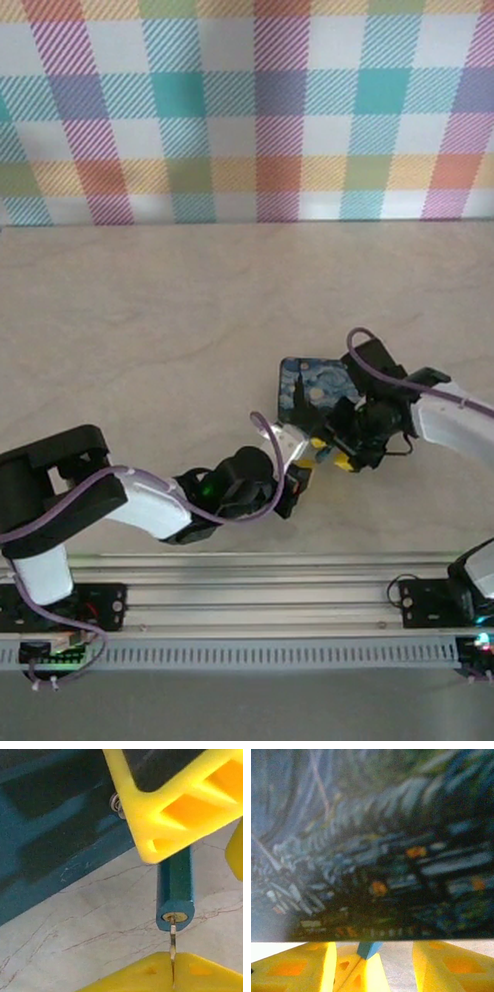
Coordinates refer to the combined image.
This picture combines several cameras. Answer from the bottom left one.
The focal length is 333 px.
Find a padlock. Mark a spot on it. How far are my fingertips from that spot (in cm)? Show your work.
Where the fingertips would meet: pixel (174, 972), depth ≈ 9.3 cm
Padlock: pixel (176, 884), depth ≈ 10.0 cm
Ahead = object depth − fingertip depth = 10.0 − 9.3 = 0.7 cm
Right of the fingertips ≈ 0.1 cm
Down from the fingertips ≈ -2.4 cm
Distance = √(ahead² + right² + down²) = √(0.7² + 0.1² + (-2.4)²) = 2.5 cm
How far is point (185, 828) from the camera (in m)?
0.063
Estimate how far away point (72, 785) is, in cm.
8.8
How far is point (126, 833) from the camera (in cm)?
13.9
